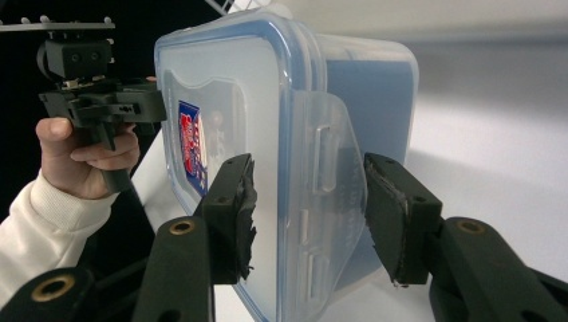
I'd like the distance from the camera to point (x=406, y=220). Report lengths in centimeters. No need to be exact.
It's 7 centimeters away.
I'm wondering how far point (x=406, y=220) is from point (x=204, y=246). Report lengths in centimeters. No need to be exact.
5 centimeters
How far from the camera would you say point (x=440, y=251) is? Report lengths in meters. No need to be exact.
It's about 0.07 meters away.
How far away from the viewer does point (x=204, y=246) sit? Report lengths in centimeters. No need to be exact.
The depth is 6 centimeters.
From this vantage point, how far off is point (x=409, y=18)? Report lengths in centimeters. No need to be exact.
It's roughly 21 centimeters from the lens.
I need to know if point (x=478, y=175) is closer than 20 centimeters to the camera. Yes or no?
Yes
